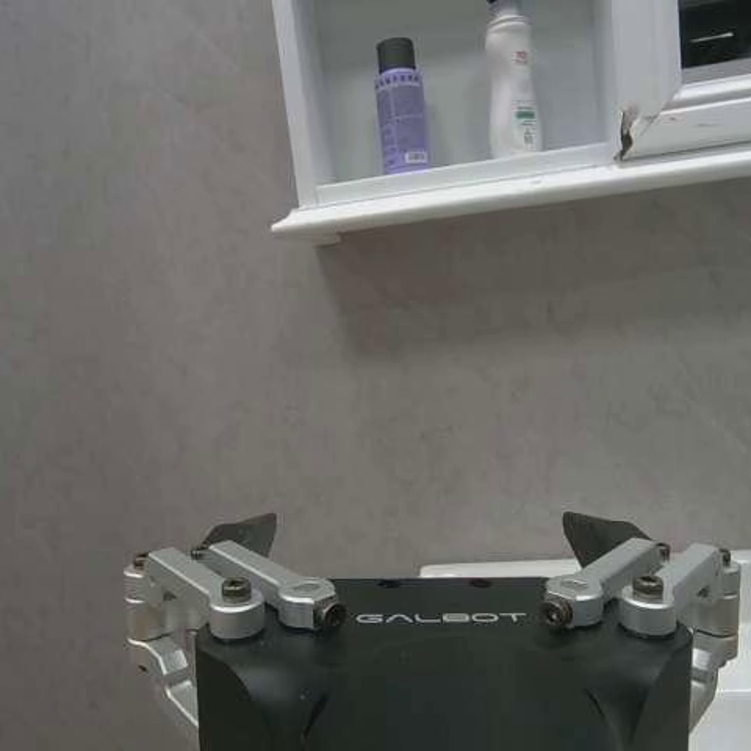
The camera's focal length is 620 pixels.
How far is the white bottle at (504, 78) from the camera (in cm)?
54.8
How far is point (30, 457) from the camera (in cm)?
74.1
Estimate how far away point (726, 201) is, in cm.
56.1
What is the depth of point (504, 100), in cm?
56.9
